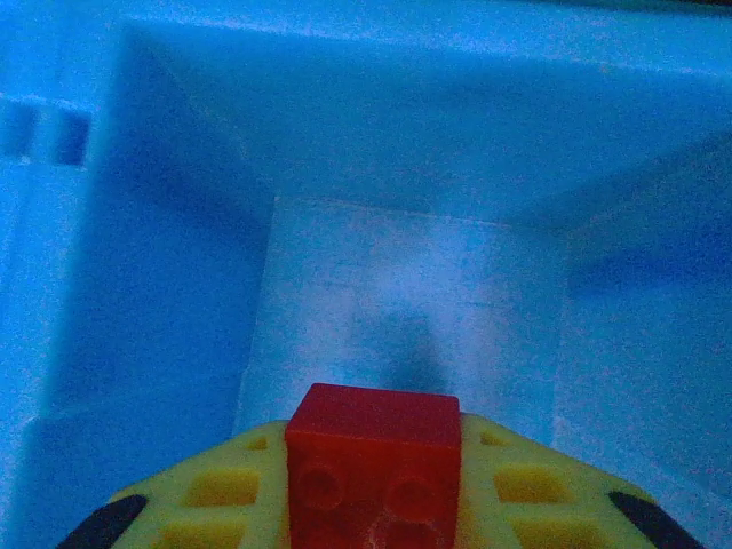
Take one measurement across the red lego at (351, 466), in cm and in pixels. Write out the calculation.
Real size ≈ 2.8 cm
Opposite edges: (288, 466), (459, 466)
Size in the image = 459 - 288 = 171 px
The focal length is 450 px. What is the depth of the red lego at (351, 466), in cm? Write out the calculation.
Distance = focal length × real size / size in the image = 450 × 2.8 / 171 = 7.4 cm
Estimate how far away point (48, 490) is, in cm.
8.4
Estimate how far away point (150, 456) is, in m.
0.120
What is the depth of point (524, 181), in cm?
14.4
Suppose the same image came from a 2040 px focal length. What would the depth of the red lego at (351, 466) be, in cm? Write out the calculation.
Distance = focal length × real size / size in the image = 2040 × 2.8 / 171 = 33.4 cm
